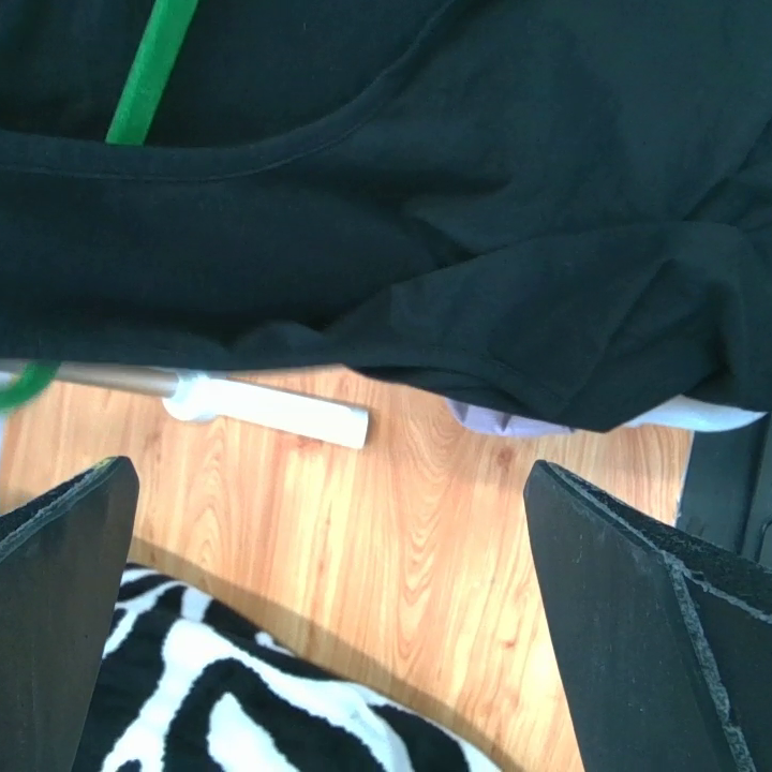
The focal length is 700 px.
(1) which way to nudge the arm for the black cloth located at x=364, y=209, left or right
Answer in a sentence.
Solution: The lateral correction needed for the black cloth is to the right.
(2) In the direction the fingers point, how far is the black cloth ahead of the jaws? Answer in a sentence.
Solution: Ignoring sideways offset, the black cloth is ahead of the fingertips along the gripper's axis by 14.7 cm.
